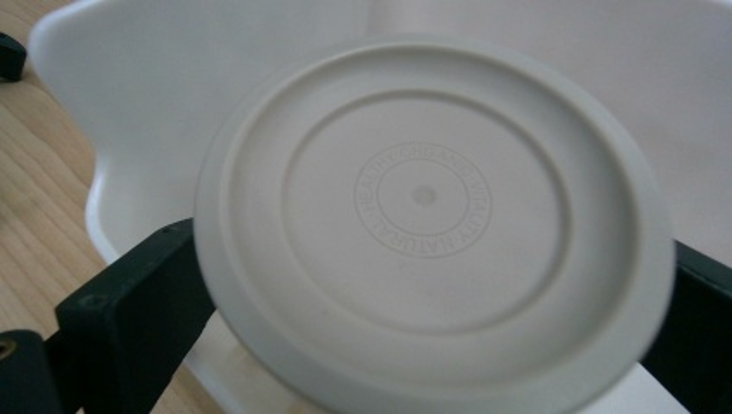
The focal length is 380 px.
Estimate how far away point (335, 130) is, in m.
0.08
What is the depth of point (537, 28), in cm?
12.4
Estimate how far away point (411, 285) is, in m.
0.06
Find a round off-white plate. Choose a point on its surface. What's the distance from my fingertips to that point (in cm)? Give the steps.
Where the fingertips would meet: at (395, 228), depth ≈ 11.2 cm
Round off-white plate: at (434, 233), depth ≈ 6.6 cm
Ahead = object depth - fingertip depth = 6.6 - 11.2 = -4.6 cm
Right of the fingertips ≈ 0.3 cm
Down from the fingertips ≈ -0.2 cm
Total distance = √(ahead² + right² + down²) = √((-4.6)² + 0.3² + (-0.2)²) = 4.6 cm
